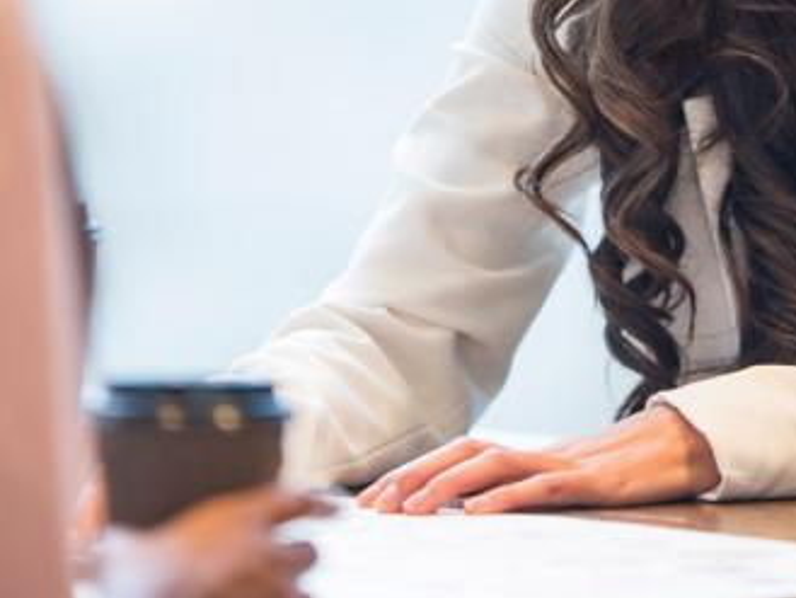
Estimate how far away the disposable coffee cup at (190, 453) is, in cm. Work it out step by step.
Edges: (96, 453), (284, 453)
Real span ≈ 6.8 cm
Apparent span = 284 − 96 = 188 px
Focal length ≈ 5320 px
Depth = focal length × real span / apparent span = 5320 × 6.8 / 188 = 192.4 cm
